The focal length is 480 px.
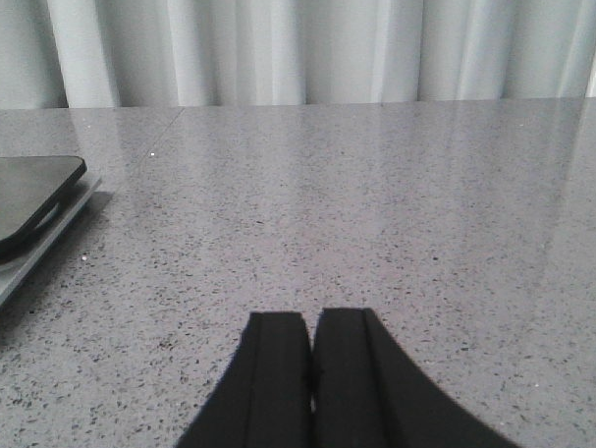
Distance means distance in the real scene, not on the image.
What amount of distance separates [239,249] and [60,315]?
0.112m

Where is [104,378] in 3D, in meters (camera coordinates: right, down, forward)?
(-0.088, 0.070, 0.223)

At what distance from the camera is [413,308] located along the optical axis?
0.264 metres

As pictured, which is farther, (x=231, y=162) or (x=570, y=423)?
(x=231, y=162)

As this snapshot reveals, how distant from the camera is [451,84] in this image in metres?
0.681

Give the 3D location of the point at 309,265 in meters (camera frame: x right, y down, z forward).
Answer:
(0.007, 0.026, 0.304)

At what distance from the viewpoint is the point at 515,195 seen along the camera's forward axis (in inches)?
15.45

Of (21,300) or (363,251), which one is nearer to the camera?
(21,300)

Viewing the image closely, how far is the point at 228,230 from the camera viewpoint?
0.347 metres

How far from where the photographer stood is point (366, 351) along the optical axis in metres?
0.093

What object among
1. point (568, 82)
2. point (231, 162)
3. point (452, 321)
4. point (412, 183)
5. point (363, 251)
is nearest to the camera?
point (452, 321)

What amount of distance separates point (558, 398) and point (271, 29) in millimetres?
559

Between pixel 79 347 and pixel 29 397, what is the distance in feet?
0.106

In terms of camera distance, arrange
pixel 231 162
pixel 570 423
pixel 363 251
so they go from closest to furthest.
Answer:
pixel 570 423, pixel 363 251, pixel 231 162

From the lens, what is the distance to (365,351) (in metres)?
0.093

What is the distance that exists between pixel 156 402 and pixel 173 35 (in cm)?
54.0

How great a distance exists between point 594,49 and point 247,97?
481mm

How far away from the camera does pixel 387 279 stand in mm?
290

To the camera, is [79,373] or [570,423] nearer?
[570,423]

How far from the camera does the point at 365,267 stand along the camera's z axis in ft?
0.987

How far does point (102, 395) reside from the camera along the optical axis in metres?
0.215

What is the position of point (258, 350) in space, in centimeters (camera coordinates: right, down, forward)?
(-0.7, 2.4, 9.3)

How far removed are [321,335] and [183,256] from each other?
0.232 meters
